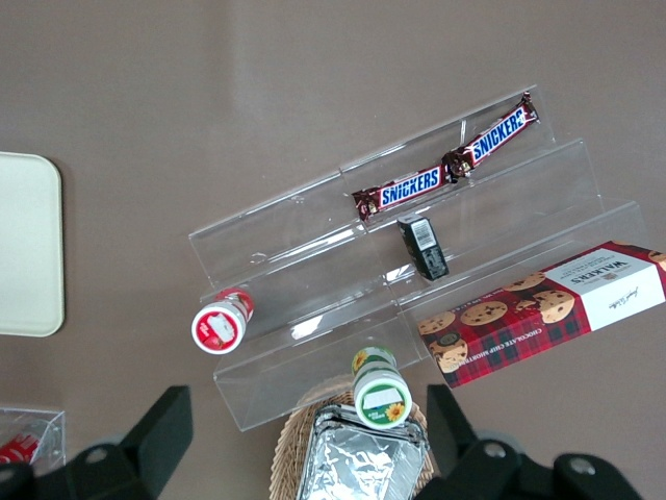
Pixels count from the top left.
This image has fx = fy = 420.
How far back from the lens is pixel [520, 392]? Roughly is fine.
The camera is 62cm from pixel [520, 392].

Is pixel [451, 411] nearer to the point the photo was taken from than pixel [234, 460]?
yes

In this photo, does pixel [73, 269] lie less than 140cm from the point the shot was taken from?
yes

